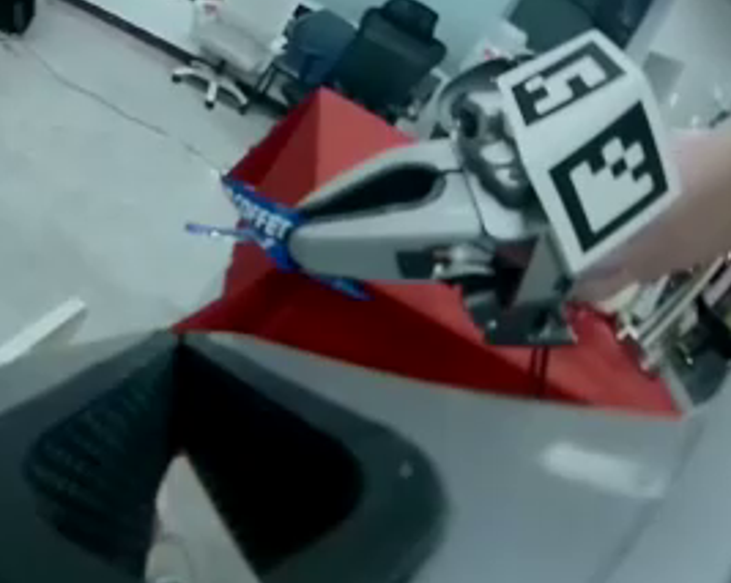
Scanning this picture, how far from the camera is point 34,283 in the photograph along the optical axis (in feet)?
2.919

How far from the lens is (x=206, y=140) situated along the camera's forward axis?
192.3 centimetres

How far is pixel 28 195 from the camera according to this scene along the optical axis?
3.255ft

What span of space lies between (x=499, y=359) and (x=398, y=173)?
0.301m

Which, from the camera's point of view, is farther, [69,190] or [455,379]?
[69,190]

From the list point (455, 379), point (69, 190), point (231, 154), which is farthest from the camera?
point (231, 154)

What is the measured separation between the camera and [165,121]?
1780mm

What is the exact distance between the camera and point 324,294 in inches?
16.31

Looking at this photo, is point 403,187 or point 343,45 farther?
point 343,45

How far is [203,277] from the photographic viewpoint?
137.1 centimetres

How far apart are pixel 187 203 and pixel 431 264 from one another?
151.8 cm

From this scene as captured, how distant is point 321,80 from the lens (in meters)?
2.242

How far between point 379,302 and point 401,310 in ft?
0.080

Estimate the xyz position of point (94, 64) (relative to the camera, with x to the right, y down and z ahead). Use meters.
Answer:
(-1.418, -1.195, 1.671)

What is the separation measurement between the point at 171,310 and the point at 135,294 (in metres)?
0.121

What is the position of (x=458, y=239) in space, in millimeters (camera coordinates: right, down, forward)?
(45, -24, 218)

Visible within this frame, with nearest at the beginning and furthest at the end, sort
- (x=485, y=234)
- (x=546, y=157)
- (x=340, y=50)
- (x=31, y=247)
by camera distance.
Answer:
(x=546, y=157) → (x=485, y=234) → (x=31, y=247) → (x=340, y=50)

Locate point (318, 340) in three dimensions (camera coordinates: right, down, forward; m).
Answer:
(-0.045, 0.050, 0.448)

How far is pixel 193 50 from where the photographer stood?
237.9 centimetres

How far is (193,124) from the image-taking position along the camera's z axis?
194.8cm

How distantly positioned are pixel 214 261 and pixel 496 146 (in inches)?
53.95

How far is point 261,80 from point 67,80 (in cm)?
135.5

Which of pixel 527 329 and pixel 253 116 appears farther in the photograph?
pixel 253 116
